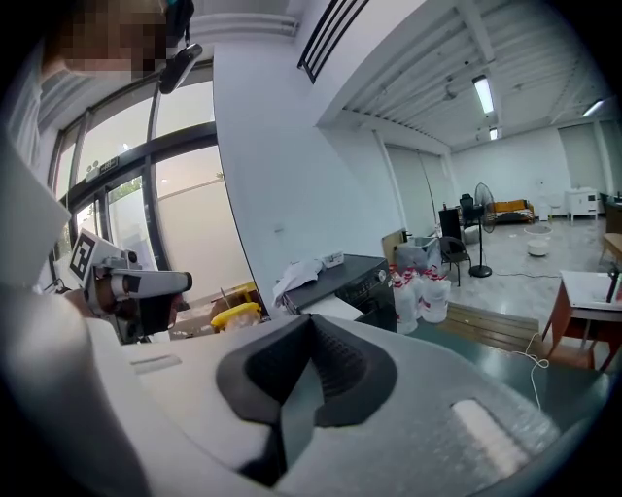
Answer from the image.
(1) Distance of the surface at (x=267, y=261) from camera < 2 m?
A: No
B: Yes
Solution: B: Yes
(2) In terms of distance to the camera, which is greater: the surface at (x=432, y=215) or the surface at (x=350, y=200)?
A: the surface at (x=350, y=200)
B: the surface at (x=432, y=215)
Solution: B: the surface at (x=432, y=215)
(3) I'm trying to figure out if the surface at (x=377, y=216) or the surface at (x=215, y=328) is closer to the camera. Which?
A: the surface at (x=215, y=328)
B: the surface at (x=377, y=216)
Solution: A: the surface at (x=215, y=328)
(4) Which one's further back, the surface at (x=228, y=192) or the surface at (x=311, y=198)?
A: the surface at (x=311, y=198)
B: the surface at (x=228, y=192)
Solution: A: the surface at (x=311, y=198)
